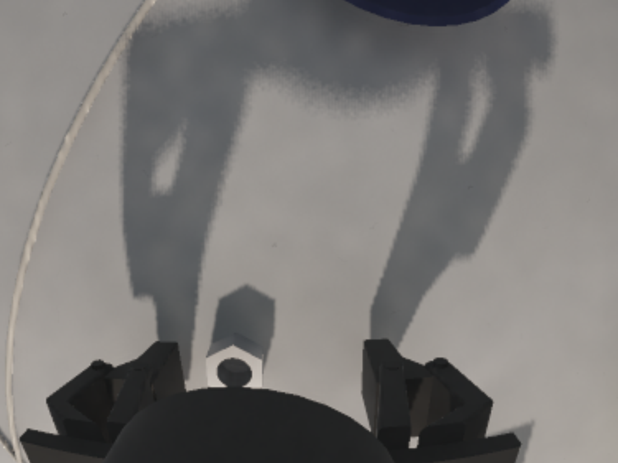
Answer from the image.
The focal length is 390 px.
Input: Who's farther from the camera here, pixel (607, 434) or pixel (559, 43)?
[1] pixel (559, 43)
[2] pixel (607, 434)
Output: [2] pixel (607, 434)
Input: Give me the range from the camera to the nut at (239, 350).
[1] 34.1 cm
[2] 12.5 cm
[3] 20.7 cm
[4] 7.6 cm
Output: [2] 12.5 cm
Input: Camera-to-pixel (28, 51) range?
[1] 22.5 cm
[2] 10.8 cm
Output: [2] 10.8 cm
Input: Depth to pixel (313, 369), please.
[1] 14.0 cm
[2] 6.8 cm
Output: [1] 14.0 cm
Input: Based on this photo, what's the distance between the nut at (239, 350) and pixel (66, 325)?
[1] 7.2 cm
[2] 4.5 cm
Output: [1] 7.2 cm
